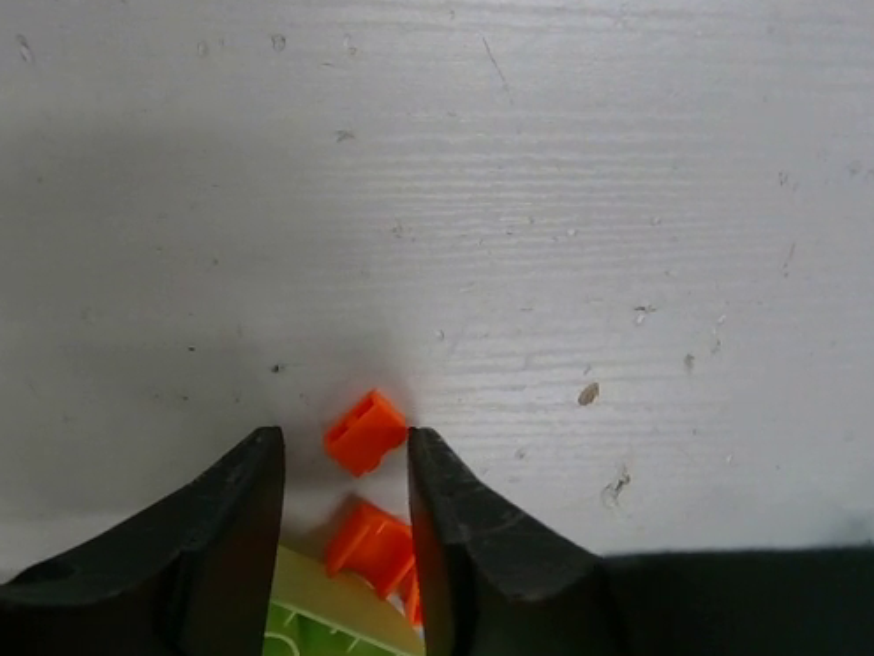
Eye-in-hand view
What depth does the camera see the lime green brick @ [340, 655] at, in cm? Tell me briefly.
The estimated depth of the lime green brick @ [340, 655] from the camera is 15 cm.

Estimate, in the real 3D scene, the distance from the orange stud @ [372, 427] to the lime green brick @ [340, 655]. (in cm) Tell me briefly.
The estimated distance from the lime green brick @ [340, 655] to the orange stud @ [372, 427] is 5 cm.

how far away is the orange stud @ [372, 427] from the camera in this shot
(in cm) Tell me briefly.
Measured from the camera, the orange stud @ [372, 427] is 15 cm away.

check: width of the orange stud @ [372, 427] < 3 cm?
yes

